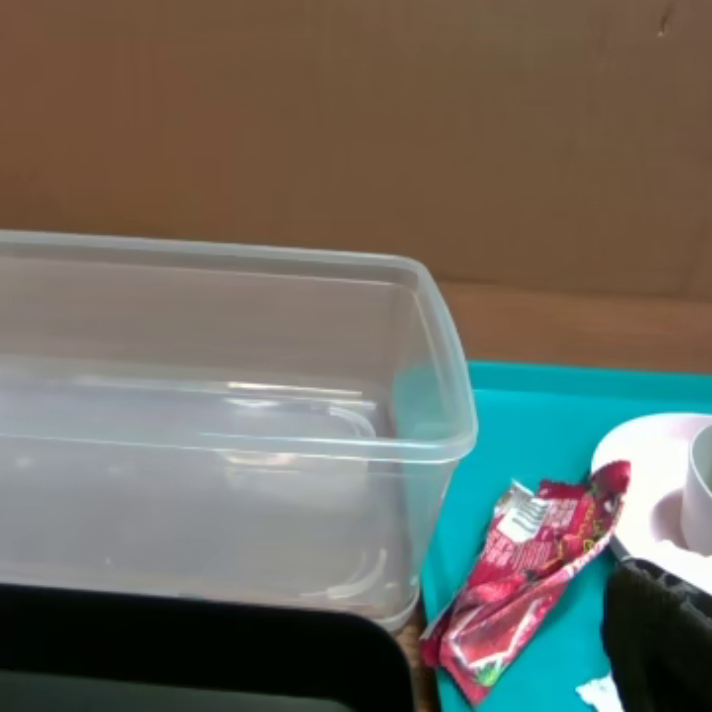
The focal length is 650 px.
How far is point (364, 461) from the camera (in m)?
0.240
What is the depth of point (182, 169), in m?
0.580
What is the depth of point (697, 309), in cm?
58.5
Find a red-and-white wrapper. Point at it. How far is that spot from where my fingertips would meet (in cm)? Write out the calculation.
Where the fingertips would meet: pixel (293, 585), depth ≈ 9.5 cm
Red-and-white wrapper: pixel (550, 527), depth ≈ 29.0 cm
Forward = object depth - fingertip depth = 29.0 - 9.5 = 19.5 cm
Right of the fingertips ≈ 11.4 cm
Down from the fingertips ≈ 4.3 cm
Total distance = √(forward² + right² + down²) = √(19.5² + 11.4² + 4.3²) = 23.0 cm
